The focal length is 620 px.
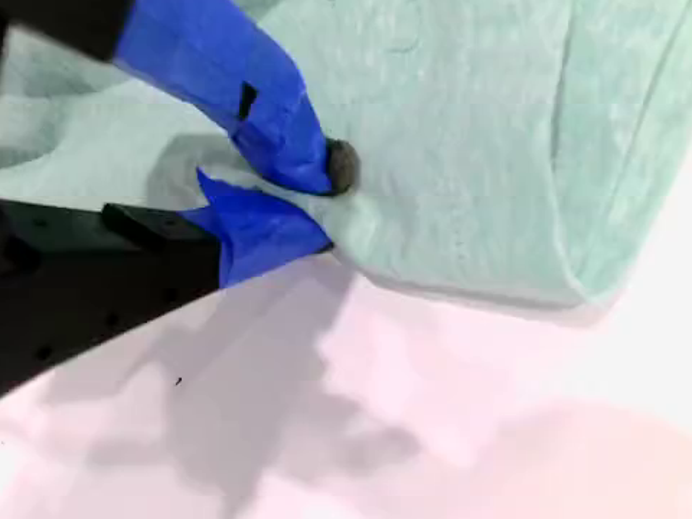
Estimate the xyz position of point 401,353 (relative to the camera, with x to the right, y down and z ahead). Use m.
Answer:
(0.013, 0.023, 0.139)

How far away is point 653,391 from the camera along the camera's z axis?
11.9 centimetres

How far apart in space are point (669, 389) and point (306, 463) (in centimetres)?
7.9

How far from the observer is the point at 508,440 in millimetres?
129

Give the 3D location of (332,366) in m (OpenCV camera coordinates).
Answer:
(-0.003, 0.027, 0.146)

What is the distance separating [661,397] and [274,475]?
86 mm

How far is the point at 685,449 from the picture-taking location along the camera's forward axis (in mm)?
116

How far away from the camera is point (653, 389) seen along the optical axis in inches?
4.70

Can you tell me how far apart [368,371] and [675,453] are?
0.206 feet

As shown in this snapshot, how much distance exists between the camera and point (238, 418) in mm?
155

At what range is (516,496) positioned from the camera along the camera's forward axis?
0.127 meters

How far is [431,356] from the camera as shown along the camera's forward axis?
13.6 cm

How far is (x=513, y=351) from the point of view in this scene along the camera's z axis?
0.431 ft

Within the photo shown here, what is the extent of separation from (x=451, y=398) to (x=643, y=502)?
1.59 inches

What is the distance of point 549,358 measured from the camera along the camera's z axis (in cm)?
12.8

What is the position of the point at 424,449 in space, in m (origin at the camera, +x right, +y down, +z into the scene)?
(0.017, 0.045, 0.137)
